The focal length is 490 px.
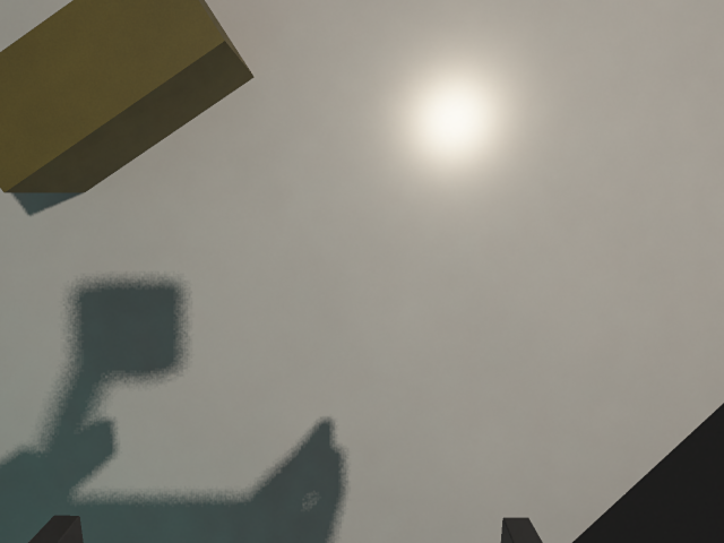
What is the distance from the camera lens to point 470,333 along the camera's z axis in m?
0.286

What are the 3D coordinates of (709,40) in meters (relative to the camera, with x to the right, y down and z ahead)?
(0.188, -0.125, 0.263)

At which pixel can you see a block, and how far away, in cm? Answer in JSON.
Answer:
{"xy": [106, 88], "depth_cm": 19.8}

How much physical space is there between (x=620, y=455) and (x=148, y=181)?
0.323m

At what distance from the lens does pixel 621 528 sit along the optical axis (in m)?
1.053

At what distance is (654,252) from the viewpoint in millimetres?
282

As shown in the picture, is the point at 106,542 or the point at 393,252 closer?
the point at 393,252

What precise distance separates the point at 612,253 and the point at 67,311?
12.33 inches

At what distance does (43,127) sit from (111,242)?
8.4cm

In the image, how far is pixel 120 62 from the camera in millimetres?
197

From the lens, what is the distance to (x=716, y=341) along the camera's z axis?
291 mm

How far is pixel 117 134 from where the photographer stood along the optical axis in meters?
0.218

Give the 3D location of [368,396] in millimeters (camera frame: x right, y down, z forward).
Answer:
(4, 74, 290)

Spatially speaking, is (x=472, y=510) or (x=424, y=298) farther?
(x=472, y=510)

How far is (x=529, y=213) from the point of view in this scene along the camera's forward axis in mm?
276

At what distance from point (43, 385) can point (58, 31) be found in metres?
0.195

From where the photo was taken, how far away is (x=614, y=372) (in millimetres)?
293
